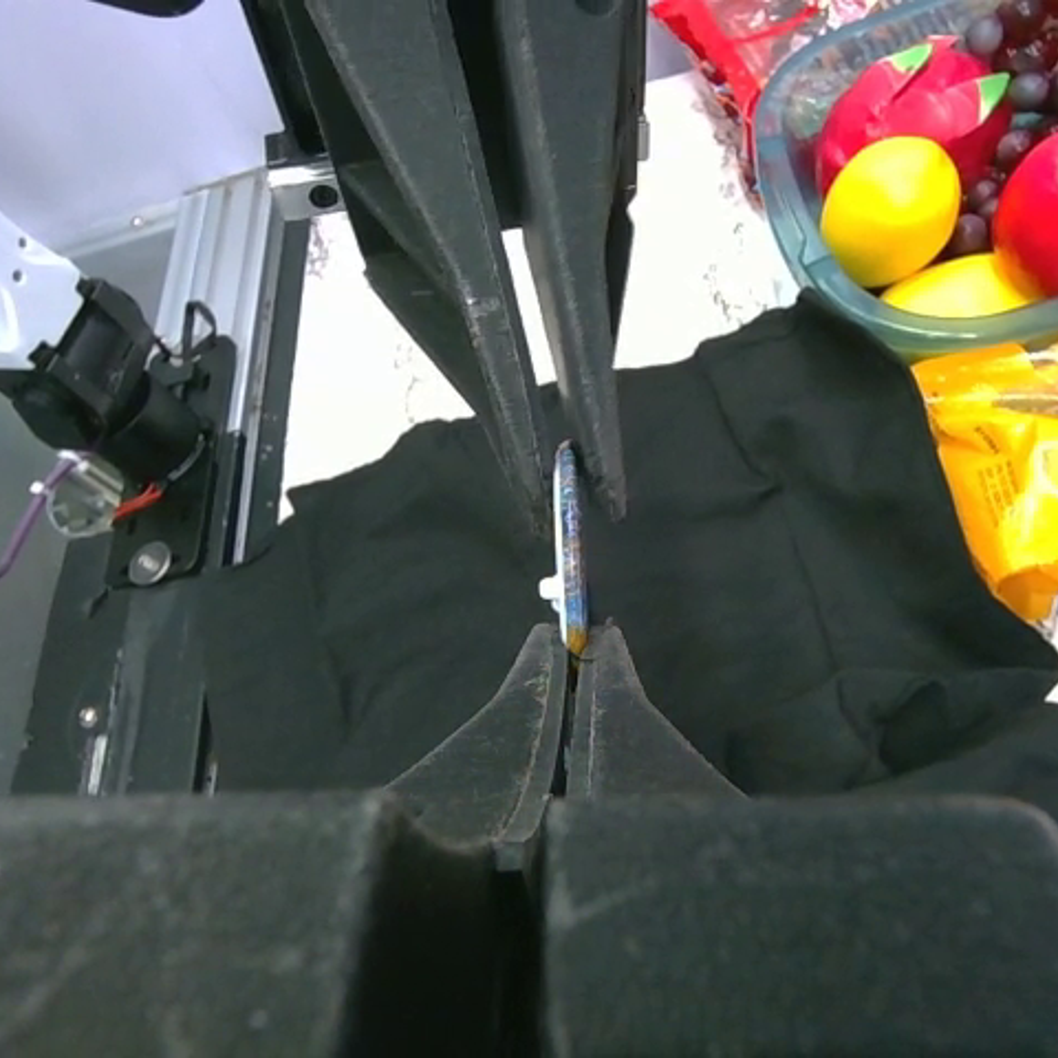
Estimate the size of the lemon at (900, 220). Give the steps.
True size ≈ 6.6 cm
Edges: (856, 154), (928, 262)
Size in pixels = sqrt((928 - 856)^2 + (262 - 154)^2) = 130 px
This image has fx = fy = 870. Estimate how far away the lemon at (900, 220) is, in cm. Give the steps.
Depth = focal length * true size / size in pixels = 870 * 6.6 / 130 = 44.2 cm
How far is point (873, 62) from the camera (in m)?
0.477
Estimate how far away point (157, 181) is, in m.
0.744
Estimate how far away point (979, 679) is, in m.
0.351
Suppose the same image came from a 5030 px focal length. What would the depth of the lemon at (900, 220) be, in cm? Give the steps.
Depth = focal length * true size / size in pixels = 5030 * 6.6 / 130 = 255.4 cm
